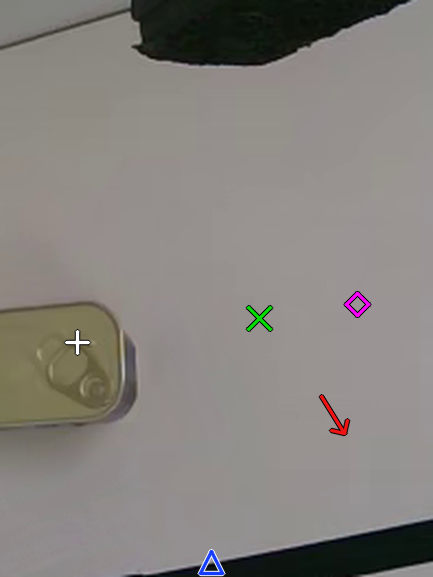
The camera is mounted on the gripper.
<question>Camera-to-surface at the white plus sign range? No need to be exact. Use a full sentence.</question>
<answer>The range from the camera to the surface at the white plus sign is 398 millimetres.</answer>
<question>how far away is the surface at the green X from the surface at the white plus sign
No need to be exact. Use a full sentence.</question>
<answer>The estimated distance from the surface at the green X to the surface at the white plus sign is 95 millimetres.</answer>
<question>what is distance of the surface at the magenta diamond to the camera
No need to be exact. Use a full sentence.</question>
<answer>From where the picture was taken, the surface at the magenta diamond is about 434 millimetres away.</answer>
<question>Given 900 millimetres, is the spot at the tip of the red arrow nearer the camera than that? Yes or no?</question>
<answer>Yes</answer>
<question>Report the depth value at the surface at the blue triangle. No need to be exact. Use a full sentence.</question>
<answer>As far as I can tell, the surface at the blue triangle is 413 millimetres from the camera.</answer>
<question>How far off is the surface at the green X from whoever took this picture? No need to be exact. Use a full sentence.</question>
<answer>The image puts the surface at the green X at a depth of 438 millimetres.</answer>
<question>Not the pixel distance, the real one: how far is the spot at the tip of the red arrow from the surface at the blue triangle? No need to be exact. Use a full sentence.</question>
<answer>The direct distance between the spot at the tip of the red arrow and the surface at the blue triangle works out to 89 millimetres.</answer>
